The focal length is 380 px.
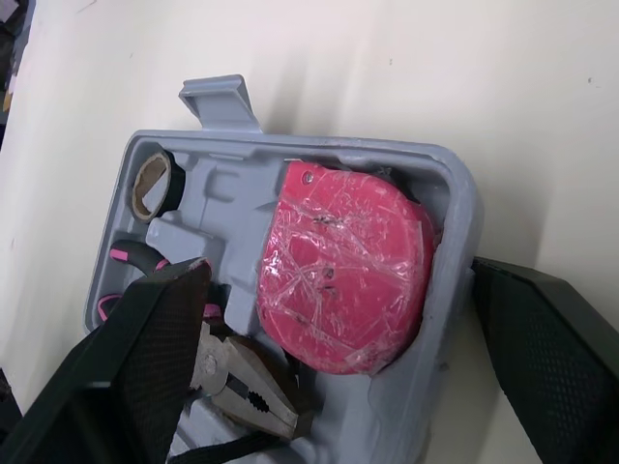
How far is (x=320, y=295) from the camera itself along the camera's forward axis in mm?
111

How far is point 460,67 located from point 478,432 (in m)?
0.104

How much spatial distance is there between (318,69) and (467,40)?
60mm

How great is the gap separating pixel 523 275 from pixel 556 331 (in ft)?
0.050

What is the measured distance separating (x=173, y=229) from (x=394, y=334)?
0.123 metres

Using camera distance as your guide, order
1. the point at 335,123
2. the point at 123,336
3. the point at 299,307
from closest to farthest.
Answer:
the point at 123,336
the point at 299,307
the point at 335,123

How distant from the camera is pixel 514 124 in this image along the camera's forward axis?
101 mm

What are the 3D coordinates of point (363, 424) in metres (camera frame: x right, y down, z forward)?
(0.015, 0.055, 0.111)

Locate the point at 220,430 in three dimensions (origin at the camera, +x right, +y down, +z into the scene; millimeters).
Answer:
(-34, 70, 136)

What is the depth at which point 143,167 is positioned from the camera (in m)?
0.210

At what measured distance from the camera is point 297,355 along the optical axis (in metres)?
0.114

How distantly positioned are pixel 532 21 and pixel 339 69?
0.066m

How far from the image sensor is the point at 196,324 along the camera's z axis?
0.093 metres

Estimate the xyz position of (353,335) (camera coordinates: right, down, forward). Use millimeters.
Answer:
(11, 26, 101)

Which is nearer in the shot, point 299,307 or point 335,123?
point 299,307

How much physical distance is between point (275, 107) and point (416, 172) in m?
0.086

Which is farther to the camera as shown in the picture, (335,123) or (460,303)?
(335,123)

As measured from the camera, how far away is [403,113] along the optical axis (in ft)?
0.405

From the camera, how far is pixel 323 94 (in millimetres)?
148

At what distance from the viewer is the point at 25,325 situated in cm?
35.6

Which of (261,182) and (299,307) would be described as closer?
(299,307)

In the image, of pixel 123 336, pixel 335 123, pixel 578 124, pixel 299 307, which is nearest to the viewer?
pixel 123 336

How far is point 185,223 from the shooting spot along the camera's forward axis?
7.20 inches
